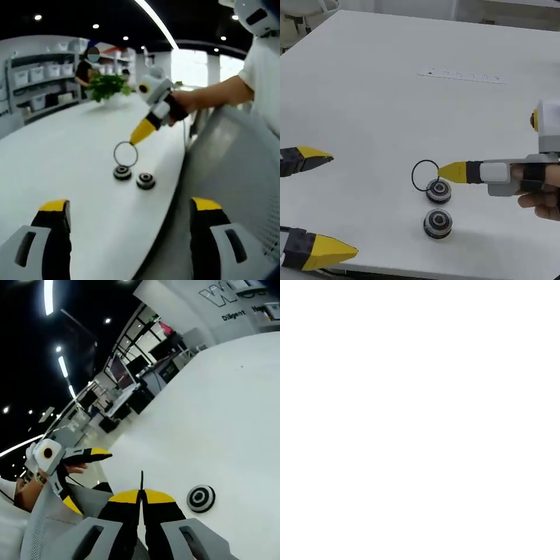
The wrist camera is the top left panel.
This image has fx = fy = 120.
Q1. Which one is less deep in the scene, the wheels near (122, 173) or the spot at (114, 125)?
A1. the wheels near (122, 173)

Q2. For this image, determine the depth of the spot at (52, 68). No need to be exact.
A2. 61 inches

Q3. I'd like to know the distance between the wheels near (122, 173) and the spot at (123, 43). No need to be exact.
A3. 200 inches

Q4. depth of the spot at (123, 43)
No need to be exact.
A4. 144 inches

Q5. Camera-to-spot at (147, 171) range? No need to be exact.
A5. 12 inches

